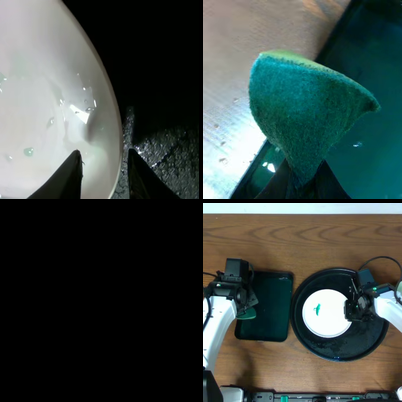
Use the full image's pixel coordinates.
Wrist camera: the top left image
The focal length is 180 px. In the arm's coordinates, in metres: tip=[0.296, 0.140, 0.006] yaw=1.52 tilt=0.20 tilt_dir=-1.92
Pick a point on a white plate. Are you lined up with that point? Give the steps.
White plate: pixel (9, 83)
Where the gripper would land: (105, 150)
Error right in the picture: about -0.059 m
Error up in the picture: about 0.036 m
Picture right, in the arm's axes = (cos(yaw), sin(yaw)) = (cos(1.52), sin(1.52)) = (0.051, 0.999)
Picture up, in the arm's axes = (-sin(yaw), cos(yaw)) = (-0.999, 0.051)
Move = error right * picture right + error up * picture up = -0.059 * (0.051, 0.999) + 0.036 * (-0.999, 0.051) = (-0.039, -0.057) m
New position = tip + move = (0.296, 0.140) + (-0.039, -0.057) = (0.257, 0.083) m
Length of the move = sqrt((-0.039)^2 + (-0.057)^2) = 0.069 m
Lined up (within 0.02 m)? 0.069 >= 0.02, so no
